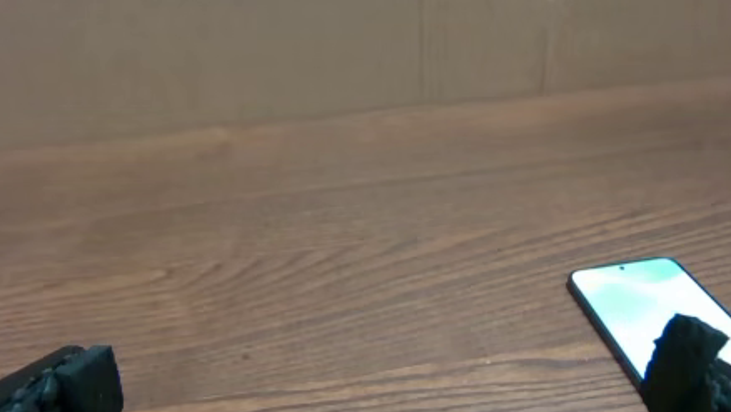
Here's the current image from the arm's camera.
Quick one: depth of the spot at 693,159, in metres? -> 0.492
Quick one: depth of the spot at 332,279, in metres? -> 0.380
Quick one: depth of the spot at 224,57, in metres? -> 0.582
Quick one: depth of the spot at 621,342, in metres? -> 0.307
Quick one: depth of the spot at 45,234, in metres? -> 0.451
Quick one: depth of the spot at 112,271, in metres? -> 0.403
